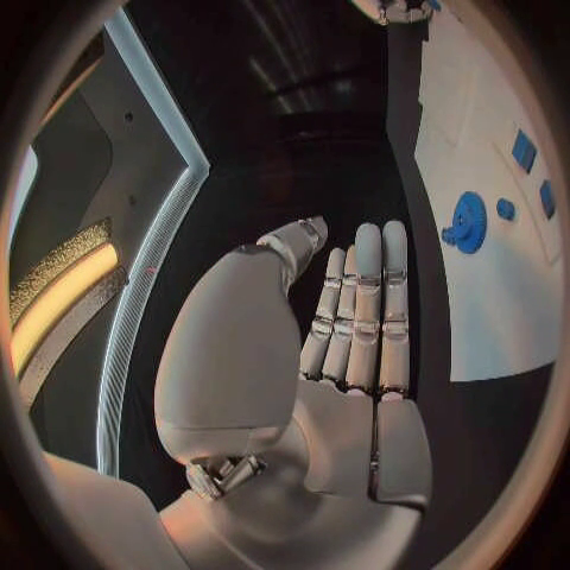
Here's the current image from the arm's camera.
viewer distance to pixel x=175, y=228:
46.7 inches
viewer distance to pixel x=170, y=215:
45.0 inches
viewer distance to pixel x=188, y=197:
49.2 inches
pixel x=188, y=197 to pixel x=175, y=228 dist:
10.6 inches
